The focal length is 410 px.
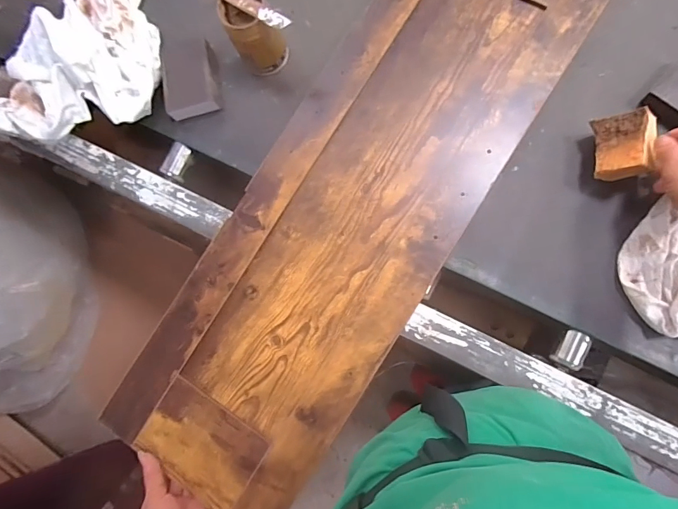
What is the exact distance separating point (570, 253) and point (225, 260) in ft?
1.435

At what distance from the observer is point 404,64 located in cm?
54.6

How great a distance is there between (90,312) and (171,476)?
42.61 inches

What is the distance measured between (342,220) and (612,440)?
1.307 ft

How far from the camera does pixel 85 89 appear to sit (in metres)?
0.578

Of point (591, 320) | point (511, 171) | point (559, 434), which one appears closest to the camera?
point (559, 434)

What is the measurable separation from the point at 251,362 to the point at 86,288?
1.111 metres

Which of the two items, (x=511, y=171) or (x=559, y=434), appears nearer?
(x=559, y=434)

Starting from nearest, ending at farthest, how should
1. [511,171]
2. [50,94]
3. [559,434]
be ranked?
[559,434] < [511,171] < [50,94]

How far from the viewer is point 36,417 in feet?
4.337

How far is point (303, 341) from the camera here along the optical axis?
517 millimetres

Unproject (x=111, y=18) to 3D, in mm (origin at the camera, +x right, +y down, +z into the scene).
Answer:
(-306, -318, 597)

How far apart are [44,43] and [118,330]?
1.139 meters

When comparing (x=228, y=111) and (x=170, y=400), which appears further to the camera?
(x=228, y=111)

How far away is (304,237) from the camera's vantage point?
540 millimetres

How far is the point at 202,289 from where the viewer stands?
21.40 inches

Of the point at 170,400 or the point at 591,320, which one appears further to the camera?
the point at 170,400

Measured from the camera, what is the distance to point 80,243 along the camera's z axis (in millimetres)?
1361

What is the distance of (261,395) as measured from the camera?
1.688ft

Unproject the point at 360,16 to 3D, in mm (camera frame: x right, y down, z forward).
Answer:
(32, -322, 573)

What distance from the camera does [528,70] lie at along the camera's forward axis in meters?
0.513

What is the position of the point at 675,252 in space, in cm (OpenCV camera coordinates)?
(38.1, -0.2, 43.3)

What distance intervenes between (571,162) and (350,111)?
292 millimetres
